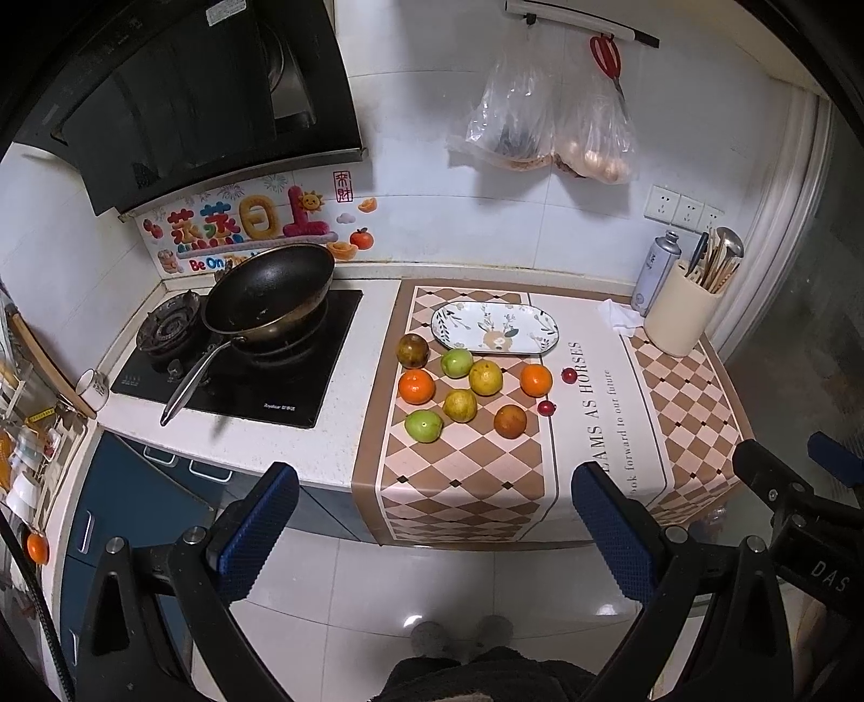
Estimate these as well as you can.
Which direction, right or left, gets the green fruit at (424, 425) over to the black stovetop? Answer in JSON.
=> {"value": "left"}
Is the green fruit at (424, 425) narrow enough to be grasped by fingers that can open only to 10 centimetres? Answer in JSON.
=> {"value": true}
